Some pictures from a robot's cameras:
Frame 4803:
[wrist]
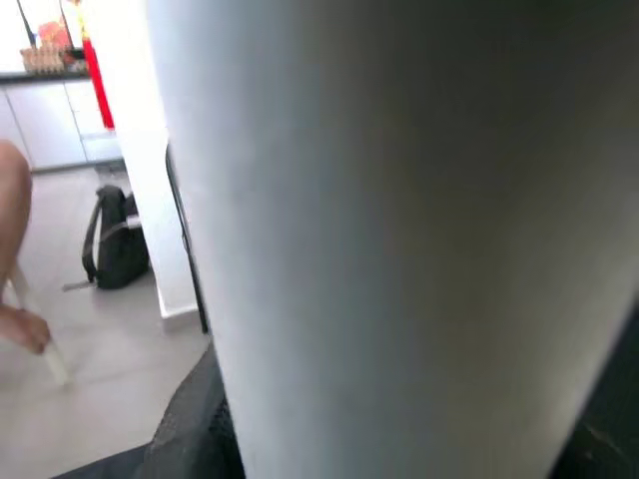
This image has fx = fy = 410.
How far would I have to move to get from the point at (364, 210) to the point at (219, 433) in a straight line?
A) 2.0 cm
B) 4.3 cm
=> B
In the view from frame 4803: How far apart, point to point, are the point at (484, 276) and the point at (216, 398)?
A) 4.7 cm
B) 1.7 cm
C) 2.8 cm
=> A
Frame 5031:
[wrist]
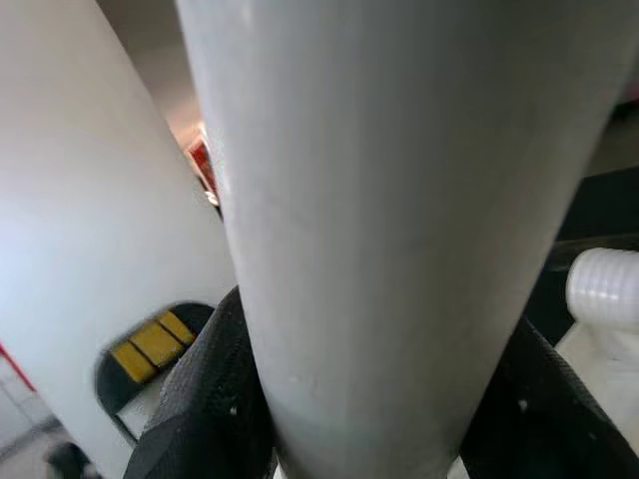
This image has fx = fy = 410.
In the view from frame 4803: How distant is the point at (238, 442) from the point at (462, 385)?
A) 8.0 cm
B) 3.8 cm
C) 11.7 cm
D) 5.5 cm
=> B
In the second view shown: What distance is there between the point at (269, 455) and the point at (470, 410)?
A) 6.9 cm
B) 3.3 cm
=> B
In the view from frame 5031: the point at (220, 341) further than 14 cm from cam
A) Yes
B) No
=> B
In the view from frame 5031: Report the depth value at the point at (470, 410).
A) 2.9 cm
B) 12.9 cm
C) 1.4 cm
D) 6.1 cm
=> D
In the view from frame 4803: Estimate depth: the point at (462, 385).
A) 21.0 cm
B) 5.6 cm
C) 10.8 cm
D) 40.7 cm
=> B
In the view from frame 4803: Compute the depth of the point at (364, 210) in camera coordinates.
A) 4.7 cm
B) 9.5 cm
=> A
